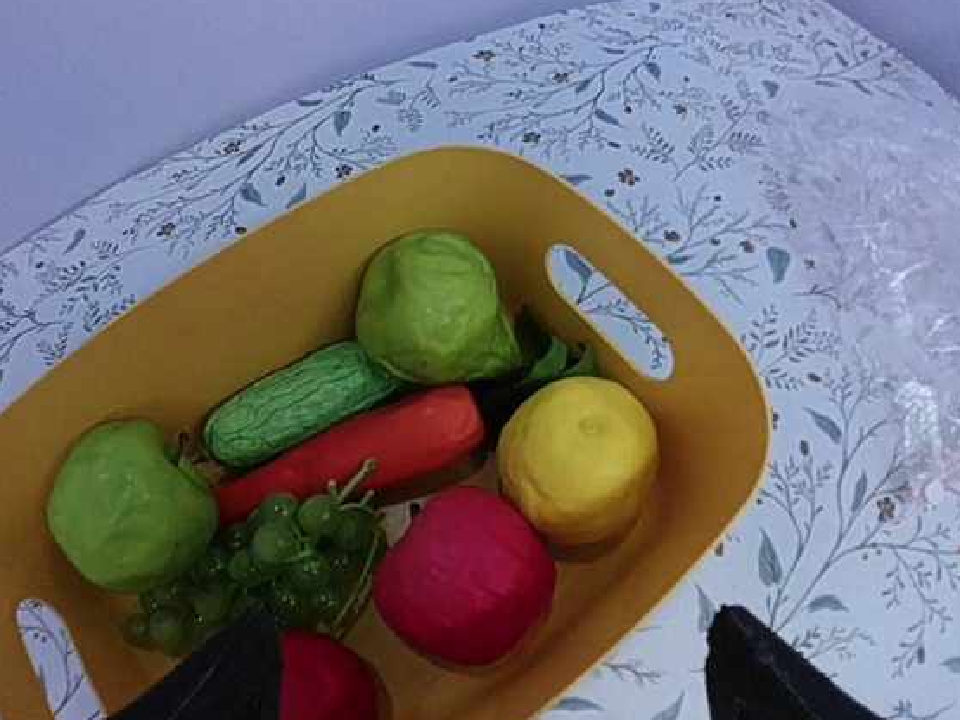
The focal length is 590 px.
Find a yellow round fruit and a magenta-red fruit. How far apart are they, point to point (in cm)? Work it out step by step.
Yellow round fruit: at (578, 443), depth ≈ 23.7 cm
Magenta-red fruit: at (329, 687), depth ≈ 19.2 cm
Offset across the image ≈ 13.2 cm
Depth offset = 23.7 - 19.2 = 4.5 cm
Distance = √(offset across the image² + depth offset²) = √(13.2² + 4.5²) = 13.9 cm
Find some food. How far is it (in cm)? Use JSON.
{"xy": [134, 506], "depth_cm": 19.8}
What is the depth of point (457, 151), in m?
0.267
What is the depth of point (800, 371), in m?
0.334
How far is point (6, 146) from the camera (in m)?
0.331
